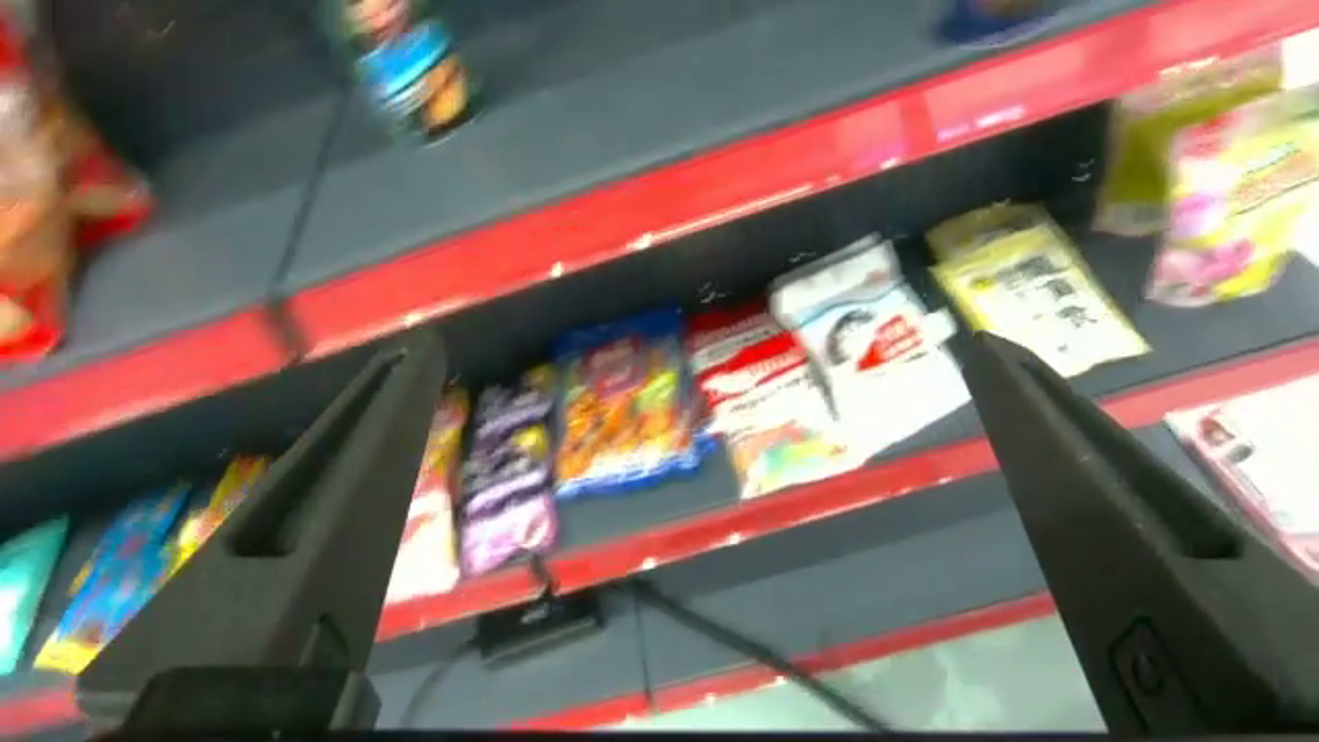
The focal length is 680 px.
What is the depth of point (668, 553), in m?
0.713
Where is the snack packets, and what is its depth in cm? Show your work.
Position in the image: (617, 402)
Endpoints: (560, 414), (699, 391)
Apparent span = sqrt((699 - 560)**2 + (414 - 391)**2) = 141 px
Real span ~ 16.2 cm
Distance = focal length * real span / apparent span = 680 * 16.2 / 141 = 78.1 cm
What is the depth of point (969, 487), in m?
1.033
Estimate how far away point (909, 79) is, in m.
0.364
